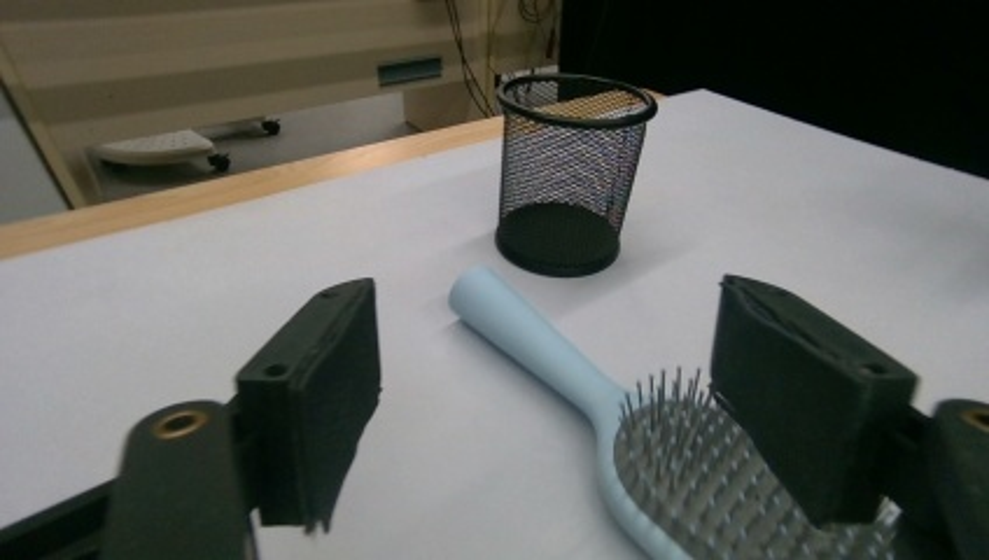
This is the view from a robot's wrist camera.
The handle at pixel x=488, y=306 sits 25 centimetres from the camera.
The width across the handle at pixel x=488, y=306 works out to 2 centimetres.
